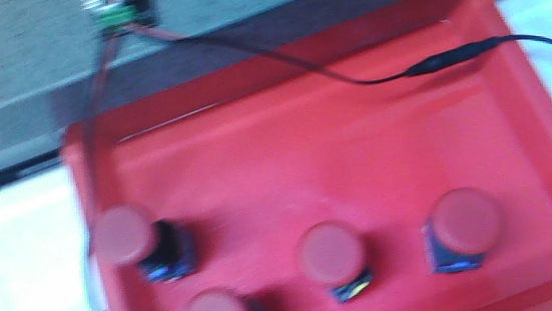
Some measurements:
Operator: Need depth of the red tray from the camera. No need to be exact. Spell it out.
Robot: Thirty-seven centimetres.
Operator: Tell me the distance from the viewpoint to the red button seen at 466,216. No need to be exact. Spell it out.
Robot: Twenty-seven centimetres.
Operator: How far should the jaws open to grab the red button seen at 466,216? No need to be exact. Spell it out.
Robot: Four centimetres.
